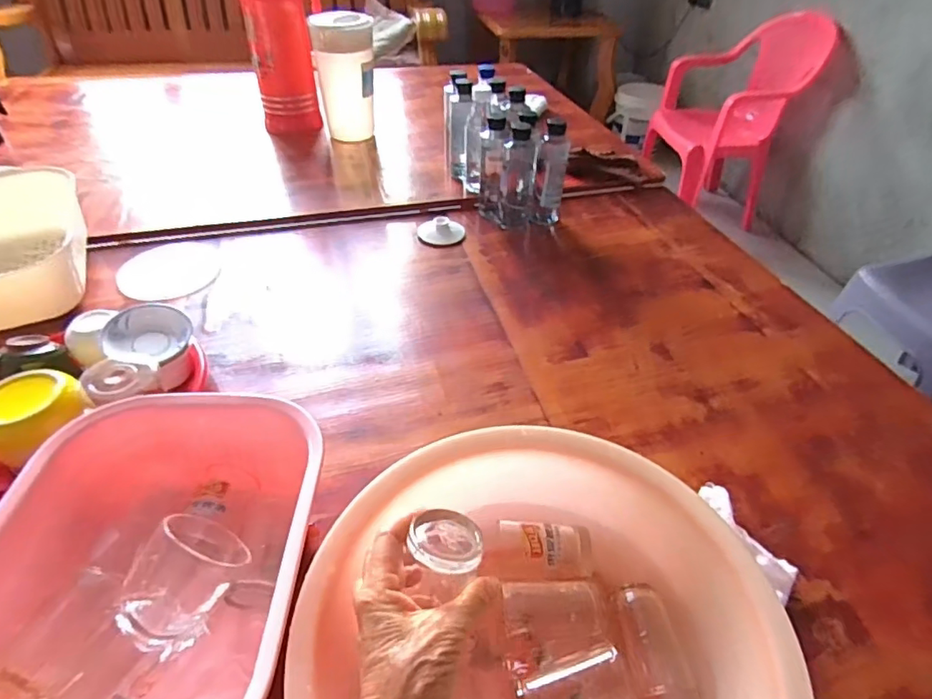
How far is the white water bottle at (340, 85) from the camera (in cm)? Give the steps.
Edge pixels: (340, 10), (342, 143)
Real size ≈ 28.4 cm
Size in pixels = √((342 - 340)² + (143 - 10)²) = 133 px
Focal length ≈ 540 px
Distance from the camera = focal length × real size / size in pixels = 540 × 28.4 / 133 = 115.3 cm
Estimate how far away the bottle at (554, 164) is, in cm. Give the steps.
Edge pixels: (557, 116), (546, 225)
Real size ≈ 18.9 cm
Size in pixels = √((557 - 546)² + (225 - 116)²) = 110 px
Distance from the camera = focal length × real size / size in pixels = 540 × 18.9 / 110 = 92.8 cm
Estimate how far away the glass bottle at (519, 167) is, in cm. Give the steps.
Edge pixels: (522, 120), (512, 228)
Real size ≈ 18.3 cm
Size in pixels = √((522 - 512)² + (228 - 120)²) = 108 px
Distance from the camera = focal length × real size / size in pixels = 540 × 18.3 / 108 = 91.5 cm
